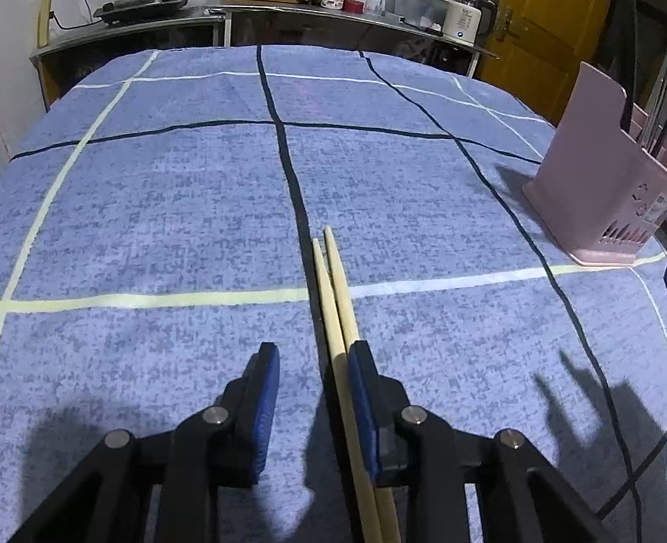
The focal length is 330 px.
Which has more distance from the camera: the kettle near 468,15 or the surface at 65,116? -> the kettle near 468,15
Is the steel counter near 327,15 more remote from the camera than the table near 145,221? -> yes
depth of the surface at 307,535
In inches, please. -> approximately 3.3 inches
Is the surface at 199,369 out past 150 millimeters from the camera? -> no
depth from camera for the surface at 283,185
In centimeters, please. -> approximately 19.3 centimeters
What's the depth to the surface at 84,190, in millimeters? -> approximately 158 millimeters
